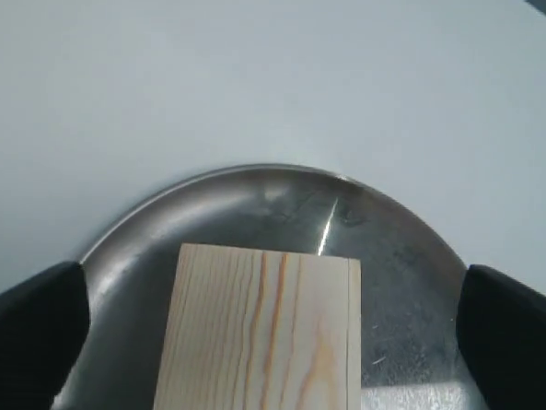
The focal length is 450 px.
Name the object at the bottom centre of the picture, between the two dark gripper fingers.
a wooden block
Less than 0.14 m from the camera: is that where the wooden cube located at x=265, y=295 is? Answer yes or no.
No.
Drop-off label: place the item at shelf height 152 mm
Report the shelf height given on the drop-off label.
152 mm
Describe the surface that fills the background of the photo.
It is a plain, smooth white surface.
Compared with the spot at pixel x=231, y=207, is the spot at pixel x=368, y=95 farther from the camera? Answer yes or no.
Yes.
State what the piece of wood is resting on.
a round metal plate
